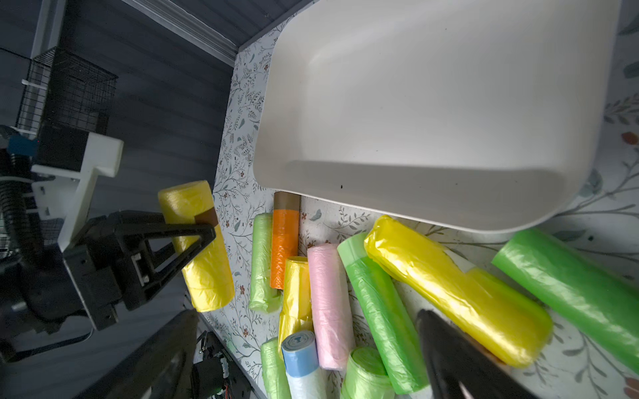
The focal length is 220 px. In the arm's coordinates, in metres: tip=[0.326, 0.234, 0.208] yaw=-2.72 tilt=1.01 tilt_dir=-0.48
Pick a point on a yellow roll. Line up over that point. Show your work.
Yellow roll: at (496, 315)
Spot straight below the gripper: (429, 291)
Offset right in the picture ≈ 0.044 m
Offset up in the picture ≈ -0.013 m
Picture right, in the arm's axes = (cos(yaw), sin(yaw)) = (cos(-2.72), sin(-2.72)) = (-0.912, -0.409)
Picture up, in the arm's axes = (-sin(yaw), cos(yaw)) = (0.409, -0.912)
Move = offset right * picture right + offset up * picture up = 0.044 * (-0.912, -0.409) + (-0.013) * (0.409, -0.912) = (-0.045, -0.006) m
New position = tip + move = (0.326, 0.234) + (-0.045, -0.006) = (0.281, 0.228) m
Distance to move = sqrt((-0.045)^2 + (-0.006)^2) = 0.045 m
Lined up before the move (within 0.02 m)? 0.045 >= 0.02, so no
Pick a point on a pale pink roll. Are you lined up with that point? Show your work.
Pale pink roll: at (329, 288)
Spot straight below the gripper: (429, 291)
Offset right in the picture ≈ -0.117 m
Offset up in the picture ≈ -0.008 m
Picture right, in the arm's axes = (cos(yaw), sin(yaw)) = (cos(-2.72), sin(-2.72)) = (-0.912, -0.409)
Picture up, in the arm's axes = (-sin(yaw), cos(yaw)) = (0.409, -0.912)
Move = offset right * picture right + offset up * picture up = -0.117 * (-0.912, -0.409) + (-0.008) * (0.409, -0.912) = (0.103, 0.055) m
New position = tip + move = (0.326, 0.234) + (0.103, 0.055) = (0.429, 0.289) m
Distance to move = sqrt(0.103^2 + 0.055^2) = 0.117 m
Lined up (within 0.02 m)? 0.117 >= 0.02, so no
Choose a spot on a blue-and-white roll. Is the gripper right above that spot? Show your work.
Blue-and-white roll: at (305, 374)
Spot straight below the gripper: (429, 291)
Offset right in the picture ≈ -0.146 m
Offset up in the picture ≈ -0.098 m
Picture right, in the arm's axes = (cos(yaw), sin(yaw)) = (cos(-2.72), sin(-2.72)) = (-0.912, -0.409)
Picture up, in the arm's axes = (-sin(yaw), cos(yaw)) = (0.409, -0.912)
Move = offset right * picture right + offset up * picture up = -0.146 * (-0.912, -0.409) + (-0.098) * (0.409, -0.912) = (0.093, 0.149) m
New position = tip + move = (0.326, 0.234) + (0.093, 0.149) = (0.419, 0.383) m
Distance to move = sqrt(0.093^2 + 0.149^2) = 0.176 m
Lined up (within 0.02 m)? 0.176 >= 0.02, so no
